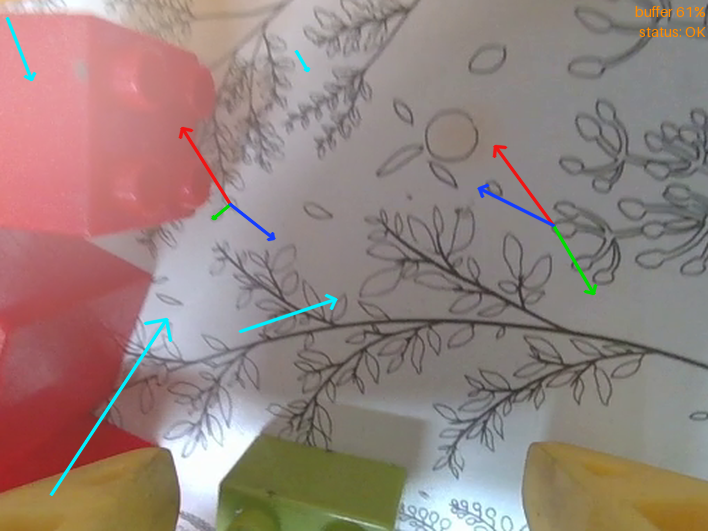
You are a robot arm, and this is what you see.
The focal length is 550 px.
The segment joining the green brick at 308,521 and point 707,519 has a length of 61 mm.
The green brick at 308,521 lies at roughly 96 mm from the camera.
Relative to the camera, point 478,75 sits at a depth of 92 mm.
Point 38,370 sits 89 mm from the camera.
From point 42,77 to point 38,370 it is 47 mm.
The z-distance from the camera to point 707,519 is 70 mm.
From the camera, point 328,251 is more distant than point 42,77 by 28 mm.
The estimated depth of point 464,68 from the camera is 93 mm.
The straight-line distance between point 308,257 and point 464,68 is 44 mm.
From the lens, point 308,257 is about 105 mm away.
